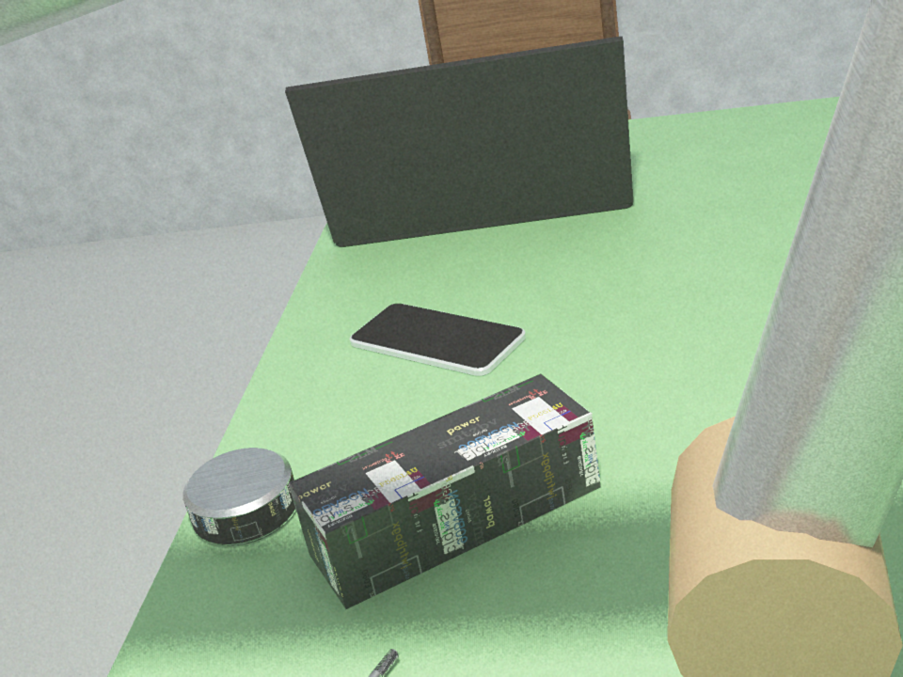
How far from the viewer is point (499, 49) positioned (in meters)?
2.540

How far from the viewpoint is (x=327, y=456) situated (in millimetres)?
957

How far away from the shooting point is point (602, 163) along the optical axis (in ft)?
4.012

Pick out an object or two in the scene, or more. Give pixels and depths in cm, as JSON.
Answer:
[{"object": "phone", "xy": [438, 338], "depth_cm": 107.7}, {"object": "bolt", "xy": [385, 664], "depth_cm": 73.3}]

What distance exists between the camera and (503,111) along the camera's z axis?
1.172m

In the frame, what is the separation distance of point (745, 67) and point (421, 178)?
2169 mm

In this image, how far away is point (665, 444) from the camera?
0.898 metres

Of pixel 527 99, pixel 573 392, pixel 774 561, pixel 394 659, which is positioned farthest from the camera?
pixel 527 99

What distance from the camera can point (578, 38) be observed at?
8.238 feet

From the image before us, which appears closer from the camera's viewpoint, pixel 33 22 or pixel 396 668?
pixel 33 22

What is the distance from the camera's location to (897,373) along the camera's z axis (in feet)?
1.318

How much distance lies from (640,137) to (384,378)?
567 mm

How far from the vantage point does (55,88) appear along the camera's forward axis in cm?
336.6

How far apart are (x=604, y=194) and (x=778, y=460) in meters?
0.843

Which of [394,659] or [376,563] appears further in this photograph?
[376,563]

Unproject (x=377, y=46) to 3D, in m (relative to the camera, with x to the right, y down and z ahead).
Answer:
(-0.205, -0.812, 3.215)

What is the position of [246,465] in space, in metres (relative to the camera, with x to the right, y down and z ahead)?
(-0.160, 0.099, 0.903)

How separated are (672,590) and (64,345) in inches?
110.00
